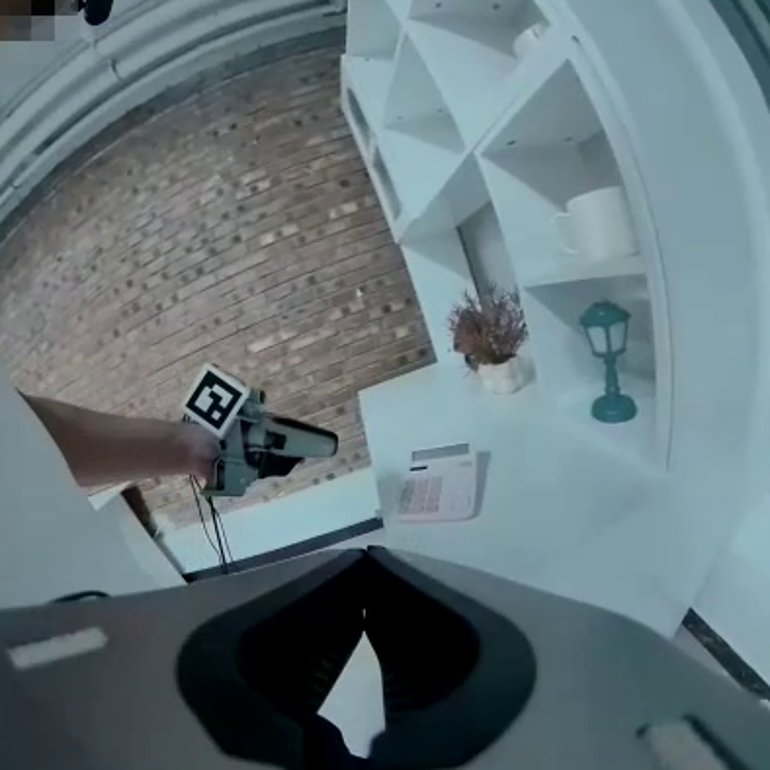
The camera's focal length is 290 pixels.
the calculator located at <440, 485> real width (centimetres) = 11
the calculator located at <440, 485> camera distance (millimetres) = 426
